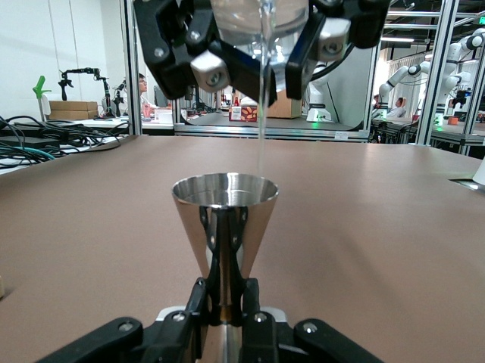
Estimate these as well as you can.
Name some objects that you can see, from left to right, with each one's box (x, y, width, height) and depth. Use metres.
green clamp: [33, 76, 18, 23], 2.051 m
brown cardboard box: [49, 110, 49, 10], 2.148 m
brown cardboard box: [49, 101, 49, 10], 2.140 m

